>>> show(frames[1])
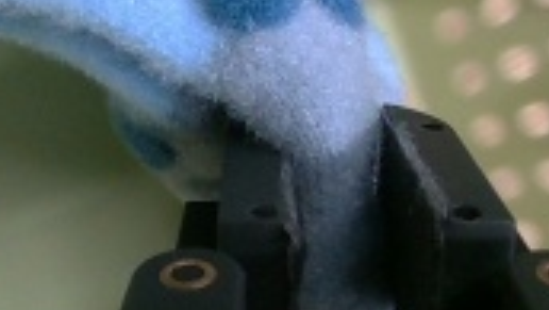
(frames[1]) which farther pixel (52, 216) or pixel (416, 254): Pixel (52, 216)
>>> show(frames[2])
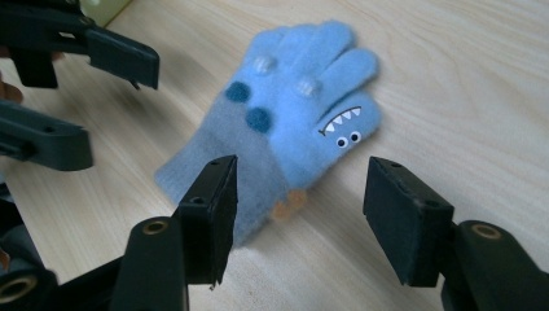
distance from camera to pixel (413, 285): 2.9 inches
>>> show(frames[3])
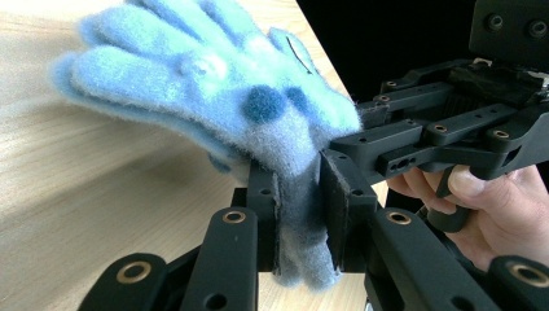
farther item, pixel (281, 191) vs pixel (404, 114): Pixel (404, 114)
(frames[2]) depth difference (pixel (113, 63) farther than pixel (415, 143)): 1.0 inches
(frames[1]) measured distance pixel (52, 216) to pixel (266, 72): 3.2 inches
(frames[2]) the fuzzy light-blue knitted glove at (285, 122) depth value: 6.1 inches
